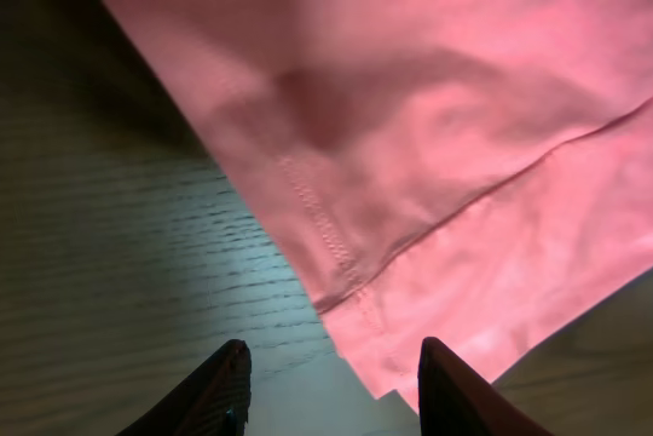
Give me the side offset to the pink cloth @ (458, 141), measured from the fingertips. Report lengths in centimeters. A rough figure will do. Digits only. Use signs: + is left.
-5
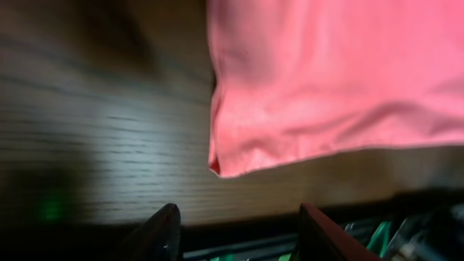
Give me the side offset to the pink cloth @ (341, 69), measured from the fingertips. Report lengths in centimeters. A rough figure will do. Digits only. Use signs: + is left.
-9
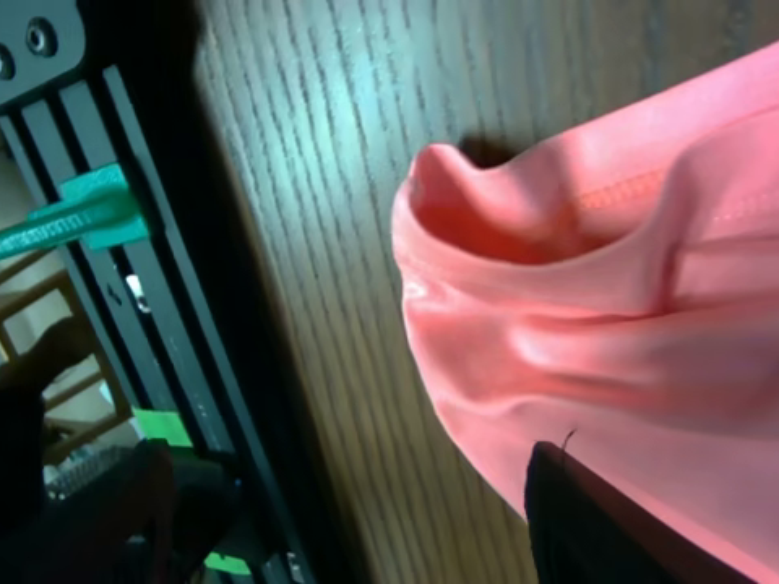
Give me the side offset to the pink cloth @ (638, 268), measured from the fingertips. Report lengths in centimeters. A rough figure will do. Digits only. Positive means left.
-6
